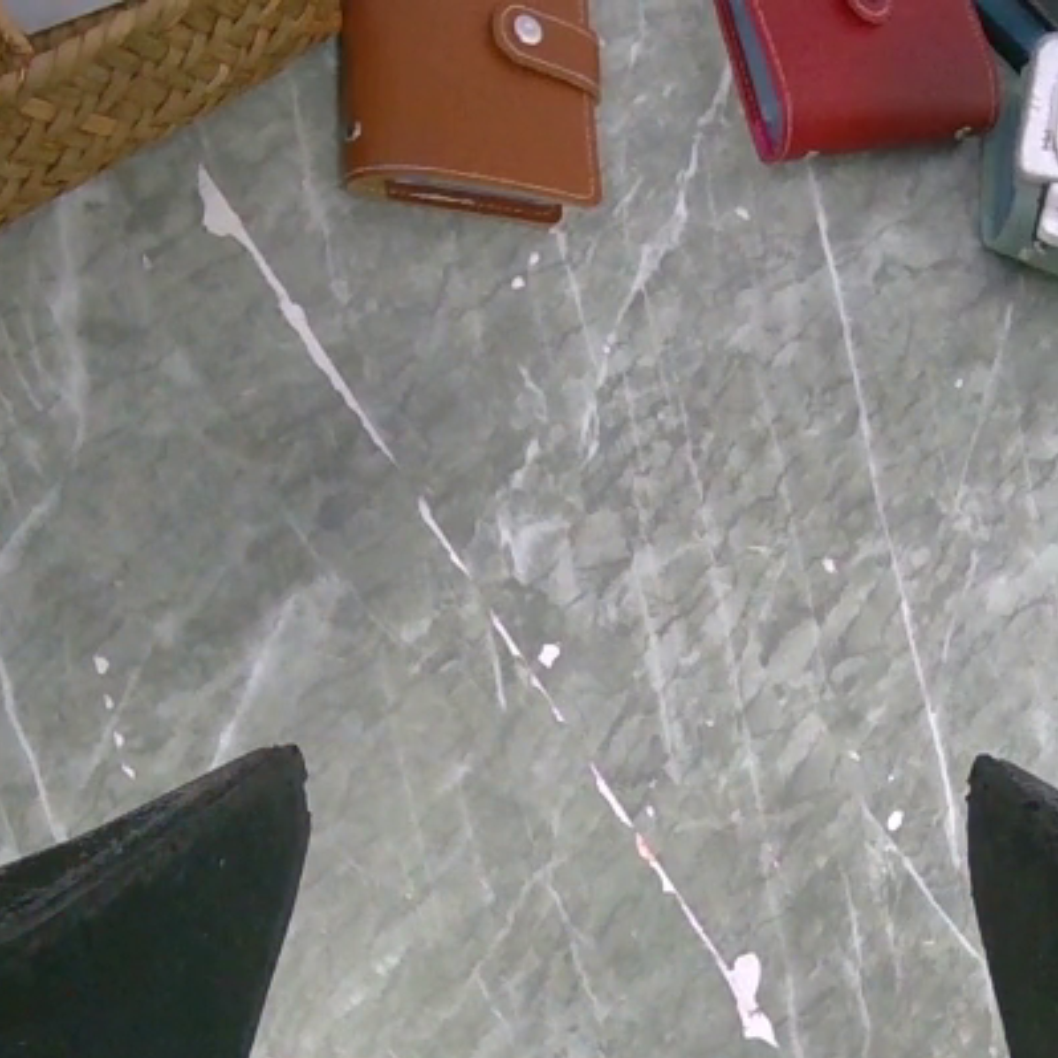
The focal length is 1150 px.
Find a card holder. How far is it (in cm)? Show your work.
Location: (468, 72)
Endpoints: (343, 112), (592, 112)
Size in the image = 592 - 343 = 249 px
Physical size ≈ 7.9 cm
Depth = focal length × physical size / size in the image = 1150 × 7.9 / 249 = 36.5 cm
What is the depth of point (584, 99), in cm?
37.1
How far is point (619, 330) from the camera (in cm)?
38.8
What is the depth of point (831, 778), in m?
0.41
